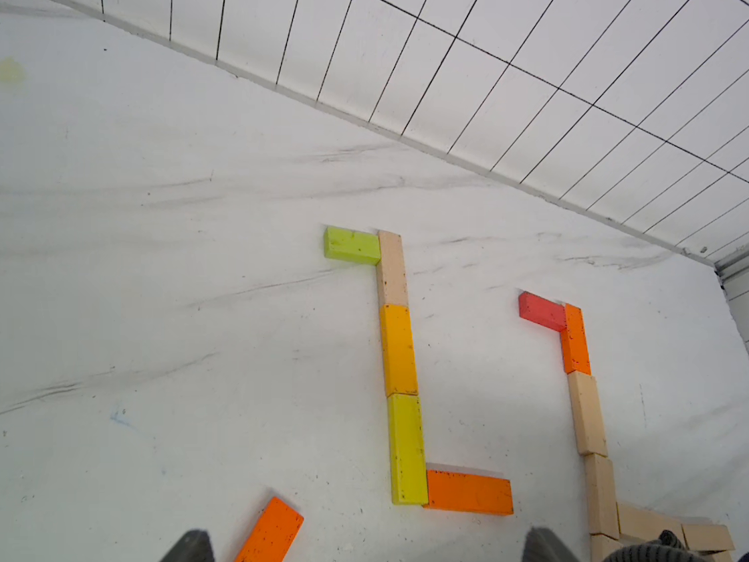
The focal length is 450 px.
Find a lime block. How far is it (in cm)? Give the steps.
Position in the image: (350, 246)
Endpoints: (324, 241), (379, 249)
Size in pixels = sqrt((379 - 324)^2 + (249 - 241)^2) = 56 px
Physical size: about 6.1 cm
Distance from the camera = focal length * physical size / size in pixels = 450 * 6.1 / 56 = 49.0 cm
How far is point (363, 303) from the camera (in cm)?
47.0
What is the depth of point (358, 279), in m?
0.481
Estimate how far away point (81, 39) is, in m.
0.481
